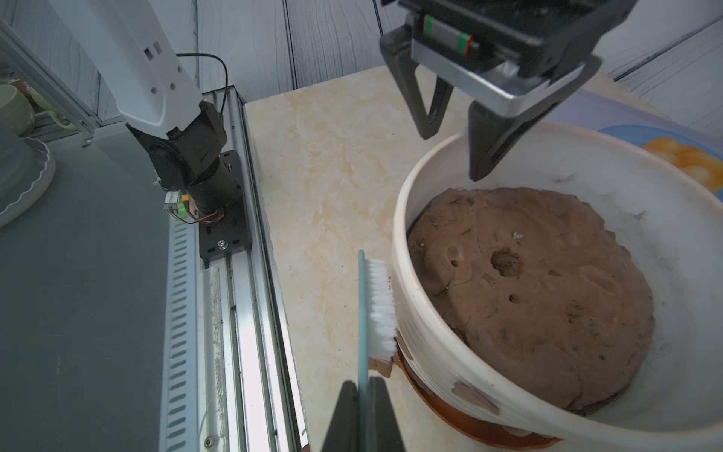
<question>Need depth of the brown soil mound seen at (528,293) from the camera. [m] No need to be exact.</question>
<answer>0.18 m</answer>
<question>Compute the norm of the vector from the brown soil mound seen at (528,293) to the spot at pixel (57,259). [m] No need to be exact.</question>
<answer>0.61 m</answer>
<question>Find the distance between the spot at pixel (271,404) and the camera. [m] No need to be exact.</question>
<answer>0.27 m</answer>
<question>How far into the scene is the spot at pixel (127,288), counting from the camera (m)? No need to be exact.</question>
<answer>0.35 m</answer>
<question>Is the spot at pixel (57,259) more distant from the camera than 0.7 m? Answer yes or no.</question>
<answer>no</answer>
